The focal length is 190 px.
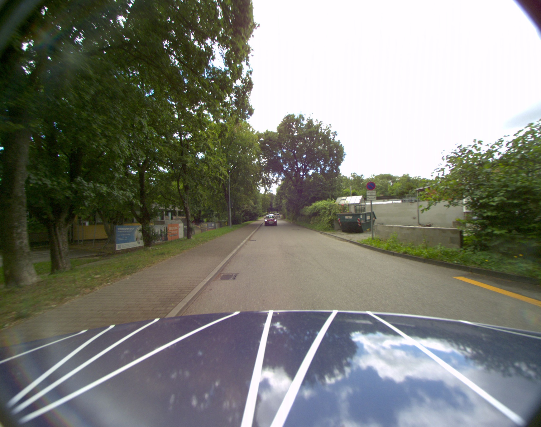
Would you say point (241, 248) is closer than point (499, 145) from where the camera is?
No

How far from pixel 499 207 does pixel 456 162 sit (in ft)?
9.08

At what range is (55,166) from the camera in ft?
17.7

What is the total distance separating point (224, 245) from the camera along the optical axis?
10.1 metres

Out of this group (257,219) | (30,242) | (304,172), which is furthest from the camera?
(257,219)

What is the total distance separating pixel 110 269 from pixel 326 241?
9.96 m

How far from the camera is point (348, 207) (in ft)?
59.5

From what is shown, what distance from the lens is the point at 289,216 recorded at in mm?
43639

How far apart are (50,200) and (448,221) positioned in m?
20.7

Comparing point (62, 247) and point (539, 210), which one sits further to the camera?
point (62, 247)

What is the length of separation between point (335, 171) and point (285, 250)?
1108 inches

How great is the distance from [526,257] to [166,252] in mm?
10683

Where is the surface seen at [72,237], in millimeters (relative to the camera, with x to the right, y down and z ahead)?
(-17126, 1858, 16325)

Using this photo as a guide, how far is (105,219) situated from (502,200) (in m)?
21.4

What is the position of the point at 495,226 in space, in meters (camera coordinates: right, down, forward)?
(5.69, 0.28, 4.83)

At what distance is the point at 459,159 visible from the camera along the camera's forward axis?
650 cm

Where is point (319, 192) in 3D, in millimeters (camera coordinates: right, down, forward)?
(7626, -3688, 29961)

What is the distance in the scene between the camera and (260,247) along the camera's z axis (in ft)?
32.5

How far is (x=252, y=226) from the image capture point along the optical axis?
84.8 feet

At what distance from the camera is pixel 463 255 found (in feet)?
18.4

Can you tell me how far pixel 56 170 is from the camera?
16.1 feet

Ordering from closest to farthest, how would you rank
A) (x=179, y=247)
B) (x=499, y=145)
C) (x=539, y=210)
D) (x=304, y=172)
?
(x=539, y=210)
(x=499, y=145)
(x=179, y=247)
(x=304, y=172)
